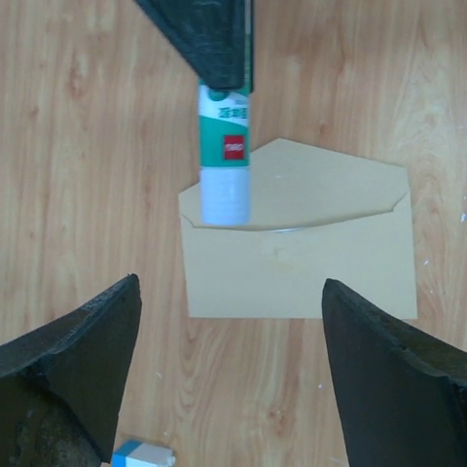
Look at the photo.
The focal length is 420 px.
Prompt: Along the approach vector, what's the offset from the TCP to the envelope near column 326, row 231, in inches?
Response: 6.4

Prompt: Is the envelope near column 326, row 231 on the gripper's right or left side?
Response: right

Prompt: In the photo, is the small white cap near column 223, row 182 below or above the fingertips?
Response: above

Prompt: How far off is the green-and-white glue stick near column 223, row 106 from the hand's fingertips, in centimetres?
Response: 6.4

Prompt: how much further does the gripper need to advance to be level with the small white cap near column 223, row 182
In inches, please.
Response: 1.3

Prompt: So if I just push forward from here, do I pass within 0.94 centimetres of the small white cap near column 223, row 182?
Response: no

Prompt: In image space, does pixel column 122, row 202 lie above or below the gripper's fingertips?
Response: above

